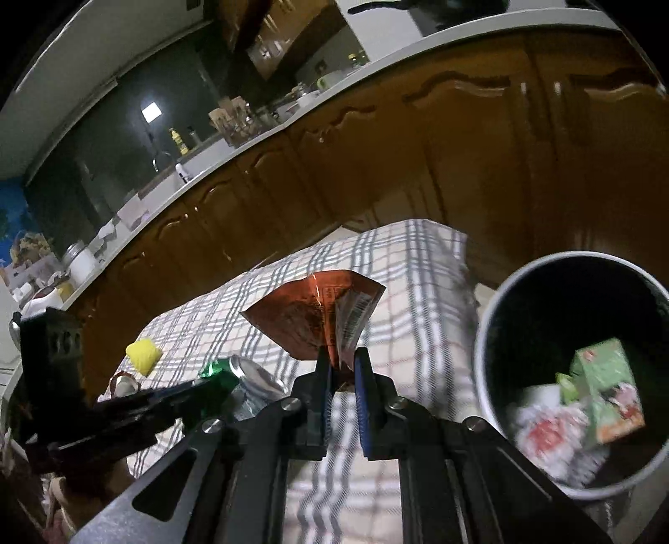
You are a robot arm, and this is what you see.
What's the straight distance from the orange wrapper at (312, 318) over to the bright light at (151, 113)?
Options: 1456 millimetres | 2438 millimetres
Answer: 2438 millimetres
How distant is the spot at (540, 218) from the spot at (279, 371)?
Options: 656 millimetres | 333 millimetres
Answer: 656 millimetres
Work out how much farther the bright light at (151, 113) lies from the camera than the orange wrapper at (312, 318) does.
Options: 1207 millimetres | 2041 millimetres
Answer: 1207 millimetres
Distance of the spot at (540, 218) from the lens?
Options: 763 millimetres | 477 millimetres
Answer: 477 millimetres
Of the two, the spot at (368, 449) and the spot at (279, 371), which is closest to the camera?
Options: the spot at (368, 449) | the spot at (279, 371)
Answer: the spot at (368, 449)
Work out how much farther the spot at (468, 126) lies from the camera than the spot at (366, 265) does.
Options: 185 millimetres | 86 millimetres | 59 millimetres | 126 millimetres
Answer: 126 millimetres
